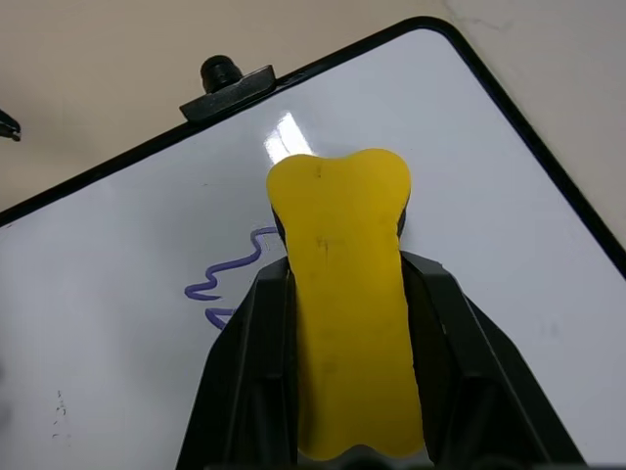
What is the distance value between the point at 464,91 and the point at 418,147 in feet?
0.09

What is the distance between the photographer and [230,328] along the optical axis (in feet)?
0.24

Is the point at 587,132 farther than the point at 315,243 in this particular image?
Yes

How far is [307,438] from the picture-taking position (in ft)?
0.25

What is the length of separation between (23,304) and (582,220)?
0.17 m

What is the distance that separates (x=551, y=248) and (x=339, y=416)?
0.08 metres

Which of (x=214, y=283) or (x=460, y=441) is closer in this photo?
(x=460, y=441)

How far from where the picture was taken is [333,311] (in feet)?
0.27

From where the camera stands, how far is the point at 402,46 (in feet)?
0.43

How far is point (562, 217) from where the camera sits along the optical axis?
4.52 inches

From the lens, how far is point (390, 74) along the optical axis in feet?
0.42

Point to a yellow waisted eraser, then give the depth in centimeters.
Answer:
(346, 295), 8.4 centimeters

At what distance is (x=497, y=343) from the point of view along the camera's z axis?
0.07 metres

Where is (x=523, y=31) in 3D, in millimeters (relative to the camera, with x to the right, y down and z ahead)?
(77, -73, 137)

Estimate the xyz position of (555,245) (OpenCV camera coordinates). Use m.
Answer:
(0.073, 0.003, 0.113)

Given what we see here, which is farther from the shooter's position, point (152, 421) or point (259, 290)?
point (152, 421)

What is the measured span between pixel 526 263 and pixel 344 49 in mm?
92

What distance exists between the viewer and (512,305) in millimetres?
109
